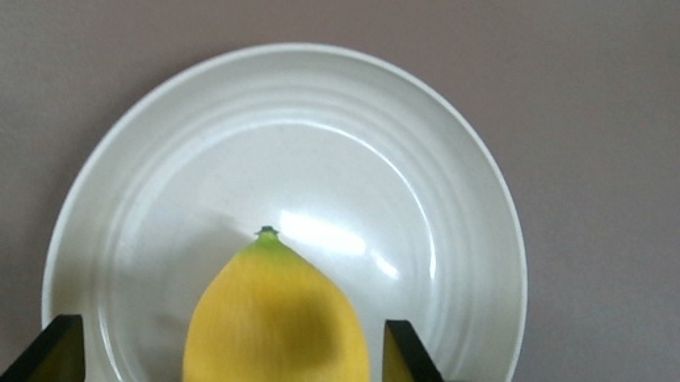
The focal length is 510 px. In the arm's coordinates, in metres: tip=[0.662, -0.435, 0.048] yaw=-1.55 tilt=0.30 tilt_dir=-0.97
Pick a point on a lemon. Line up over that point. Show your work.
Lemon: pixel (277, 355)
Going straight down, the gripper lands at: (234, 343)
Offset right in the image ≈ 0.012 m
Offset up in the image ≈ -0.001 m
Image right, in the arm's axes = (cos(yaw), sin(yaw)) = (cos(-1.55), sin(-1.55)) = (0.021, -1.000)
Image up, in the arm's axes = (-sin(yaw), cos(yaw)) = (1.000, 0.021)
Move = offset right * image right + offset up * image up = 0.012 * (0.021, -1.000) + (-0.001) * (1.000, 0.021) = (-0.001, -0.012) m
New position = tip + move = (0.662, -0.435) + (-0.001, -0.012) = (0.661, -0.447) m
Length of the move = sqrt((-0.001)^2 + (-0.012)^2) = 0.012 m
Already lined up (within 0.02 m)? 0.012 < 0.02, so yes
